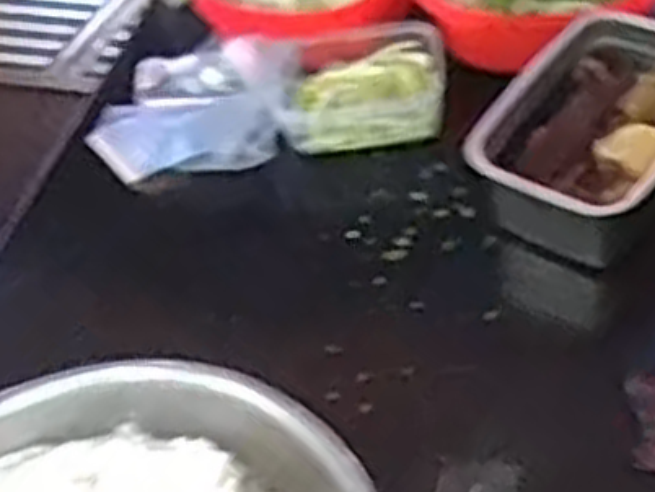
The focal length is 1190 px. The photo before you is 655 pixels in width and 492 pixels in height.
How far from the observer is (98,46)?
2.284 meters

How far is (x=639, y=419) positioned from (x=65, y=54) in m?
1.701

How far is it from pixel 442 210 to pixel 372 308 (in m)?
0.113

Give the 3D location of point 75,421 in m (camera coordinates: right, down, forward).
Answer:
(-0.161, 0.113, 0.767)

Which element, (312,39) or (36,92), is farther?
(36,92)

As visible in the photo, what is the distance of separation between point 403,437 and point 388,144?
0.279 metres

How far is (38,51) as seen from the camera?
7.588 ft

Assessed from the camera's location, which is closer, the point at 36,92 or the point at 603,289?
the point at 603,289

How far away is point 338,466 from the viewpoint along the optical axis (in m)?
0.699

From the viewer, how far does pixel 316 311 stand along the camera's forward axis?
0.939 m

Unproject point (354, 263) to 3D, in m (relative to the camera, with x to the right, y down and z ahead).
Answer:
(0.022, 0.014, 0.975)

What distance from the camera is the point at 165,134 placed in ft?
3.523

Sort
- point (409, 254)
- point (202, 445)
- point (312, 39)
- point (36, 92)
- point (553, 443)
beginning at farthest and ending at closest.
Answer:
point (36, 92) > point (312, 39) > point (409, 254) > point (553, 443) > point (202, 445)

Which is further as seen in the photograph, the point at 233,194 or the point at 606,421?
the point at 233,194

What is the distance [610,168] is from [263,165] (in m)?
0.324

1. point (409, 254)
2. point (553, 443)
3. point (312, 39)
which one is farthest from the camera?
point (312, 39)

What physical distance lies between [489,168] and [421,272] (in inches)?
4.59

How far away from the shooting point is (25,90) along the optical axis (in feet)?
7.378

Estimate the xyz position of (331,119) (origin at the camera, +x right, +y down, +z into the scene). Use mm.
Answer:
(4, -110, 1050)

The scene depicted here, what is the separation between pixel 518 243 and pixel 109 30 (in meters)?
1.505

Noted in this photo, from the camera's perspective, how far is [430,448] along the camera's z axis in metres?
0.889

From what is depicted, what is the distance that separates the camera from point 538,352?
938 millimetres

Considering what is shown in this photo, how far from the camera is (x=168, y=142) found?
1.077 metres
